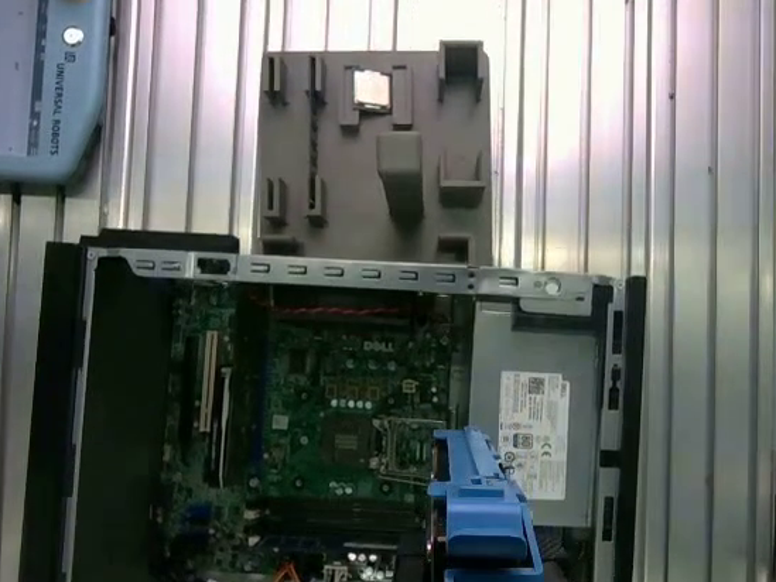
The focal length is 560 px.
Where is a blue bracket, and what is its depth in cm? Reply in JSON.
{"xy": [494, 571], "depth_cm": 12.3}
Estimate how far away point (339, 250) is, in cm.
49.8
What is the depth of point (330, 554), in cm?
46.6
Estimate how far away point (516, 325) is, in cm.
34.8
